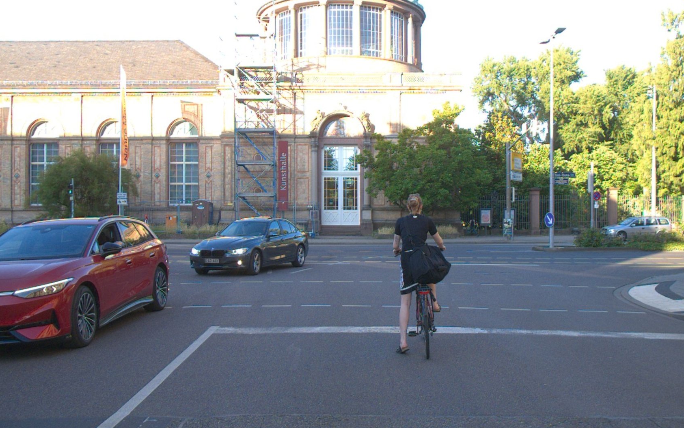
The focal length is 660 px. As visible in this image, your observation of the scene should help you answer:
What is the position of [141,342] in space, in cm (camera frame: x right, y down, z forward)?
(-248, 152, 817)

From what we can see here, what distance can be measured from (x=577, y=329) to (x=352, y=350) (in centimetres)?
356

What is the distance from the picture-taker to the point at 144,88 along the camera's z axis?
150ft

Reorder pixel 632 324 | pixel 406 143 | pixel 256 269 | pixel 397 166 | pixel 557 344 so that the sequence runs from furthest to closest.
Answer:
1. pixel 397 166
2. pixel 406 143
3. pixel 256 269
4. pixel 632 324
5. pixel 557 344

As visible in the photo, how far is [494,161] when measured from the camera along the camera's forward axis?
4857 cm

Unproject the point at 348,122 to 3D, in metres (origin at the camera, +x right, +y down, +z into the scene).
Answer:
(0.42, -5.96, 44.89)

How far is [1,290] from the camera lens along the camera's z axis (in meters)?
7.55

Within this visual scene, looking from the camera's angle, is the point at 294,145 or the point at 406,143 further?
the point at 294,145

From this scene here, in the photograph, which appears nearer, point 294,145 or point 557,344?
point 557,344

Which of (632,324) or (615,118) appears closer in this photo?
(632,324)

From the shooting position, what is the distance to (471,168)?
42878 millimetres

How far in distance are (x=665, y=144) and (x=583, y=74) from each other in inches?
1435

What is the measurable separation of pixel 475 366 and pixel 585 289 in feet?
29.2

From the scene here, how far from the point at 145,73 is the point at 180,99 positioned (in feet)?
13.9

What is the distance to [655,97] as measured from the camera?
45836 mm

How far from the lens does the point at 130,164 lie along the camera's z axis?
41956 mm

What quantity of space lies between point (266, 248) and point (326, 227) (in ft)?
88.2

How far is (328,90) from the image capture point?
146 feet

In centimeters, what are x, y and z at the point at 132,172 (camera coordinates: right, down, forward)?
(-1346, -257, 4232)

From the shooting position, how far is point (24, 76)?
48.1 metres

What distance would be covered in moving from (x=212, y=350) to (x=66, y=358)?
1.61 metres

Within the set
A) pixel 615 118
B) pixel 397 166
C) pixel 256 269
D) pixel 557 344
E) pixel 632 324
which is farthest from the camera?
pixel 615 118

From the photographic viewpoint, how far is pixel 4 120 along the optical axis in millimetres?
46399
